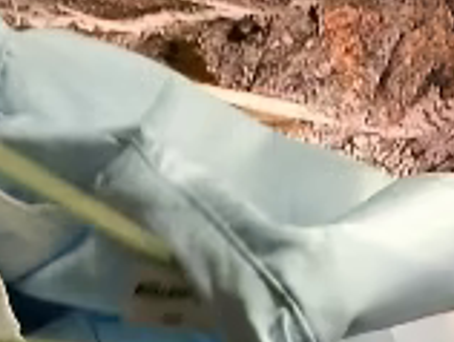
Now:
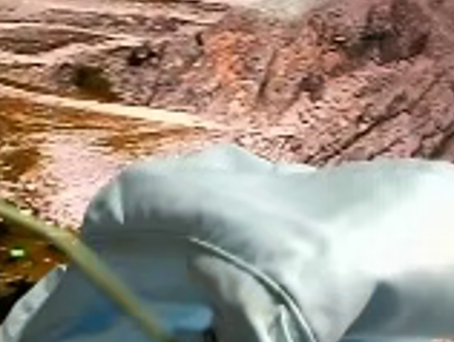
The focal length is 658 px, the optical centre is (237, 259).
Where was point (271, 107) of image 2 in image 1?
[392, 103]
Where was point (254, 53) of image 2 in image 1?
[377, 35]
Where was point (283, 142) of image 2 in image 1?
[403, 145]
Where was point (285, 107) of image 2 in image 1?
[409, 104]
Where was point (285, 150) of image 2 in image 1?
[405, 156]
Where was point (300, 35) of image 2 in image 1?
[434, 16]
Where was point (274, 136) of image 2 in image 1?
[393, 137]
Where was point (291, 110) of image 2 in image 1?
[416, 108]
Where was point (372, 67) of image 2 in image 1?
out of view
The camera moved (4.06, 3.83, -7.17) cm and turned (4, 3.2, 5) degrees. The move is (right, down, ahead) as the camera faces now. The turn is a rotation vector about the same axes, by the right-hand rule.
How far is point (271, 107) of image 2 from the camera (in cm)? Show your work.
In image 1: (392, 103)
Lens distortion: small
Without the rotation = (392, 103) rotated by (-4, -3.2, -5) degrees = (340, 141)
Disparity in x = 340 - 271 = 69 px
Pixels from centre = 340 - 237 = 103 px
Depth = (focal length * move right - pixels from centre * move ahead) / disparity = (658 * 4.06 - 103 * (-7.17)) / 69 = (2671.48 - (-738.51)) / 69 = 3409.99 / 69 = 49.4 cm
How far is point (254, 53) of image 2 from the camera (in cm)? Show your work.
In image 1: (377, 35)
Lens distortion: small
Without the rotation = (377, 35) rotated by (-4, -3.2, -5) degrees = (319, 78)
Disparity in x = 319 - 254 = 65 px
Pixels from centre = 319 - 237 = 82 px
Depth = (focal length * move right - pixels from centre * move ahead) / disparity = (658 * 4.06 - 82 * (-7.17)) / 65 = (2671.48 - (-587.94)) / 65 = 3259.42 / 65 = 50.1 cm
